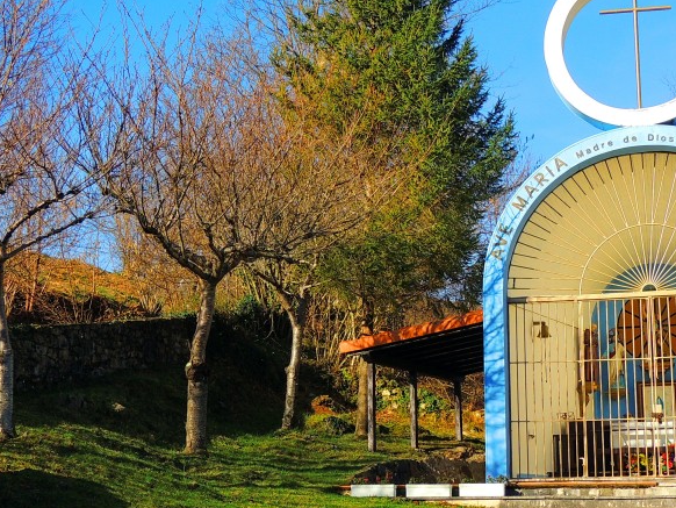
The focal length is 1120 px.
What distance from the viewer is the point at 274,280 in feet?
75.6

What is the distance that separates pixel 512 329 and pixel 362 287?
797 centimetres

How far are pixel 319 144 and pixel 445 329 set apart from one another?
21.7 feet

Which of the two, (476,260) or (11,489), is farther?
(476,260)

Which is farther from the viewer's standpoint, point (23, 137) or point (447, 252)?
point (447, 252)

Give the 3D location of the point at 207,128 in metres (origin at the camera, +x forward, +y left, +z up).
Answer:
(18.36, 2.14, 2.05)

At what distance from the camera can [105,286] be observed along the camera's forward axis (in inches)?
1167

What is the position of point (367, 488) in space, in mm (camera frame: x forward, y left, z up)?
(15779, -421, -3337)

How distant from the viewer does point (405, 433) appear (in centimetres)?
2625

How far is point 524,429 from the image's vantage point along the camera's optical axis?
16.5m

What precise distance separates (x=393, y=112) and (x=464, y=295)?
462cm

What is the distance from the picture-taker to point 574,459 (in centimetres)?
1694

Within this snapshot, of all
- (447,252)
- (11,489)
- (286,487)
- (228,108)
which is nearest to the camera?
(11,489)

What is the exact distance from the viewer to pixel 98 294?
27694 millimetres

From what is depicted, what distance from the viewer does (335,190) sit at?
65.6ft

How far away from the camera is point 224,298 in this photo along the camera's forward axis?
29.4 m

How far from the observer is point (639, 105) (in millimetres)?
16808

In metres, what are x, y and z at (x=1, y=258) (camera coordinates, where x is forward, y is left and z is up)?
(15.95, 4.80, -0.07)

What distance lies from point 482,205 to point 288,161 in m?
8.03

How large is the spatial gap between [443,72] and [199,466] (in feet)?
42.4

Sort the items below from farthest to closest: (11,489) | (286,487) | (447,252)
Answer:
(447,252), (286,487), (11,489)

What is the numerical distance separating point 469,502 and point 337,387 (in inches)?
557

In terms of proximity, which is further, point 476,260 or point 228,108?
point 476,260
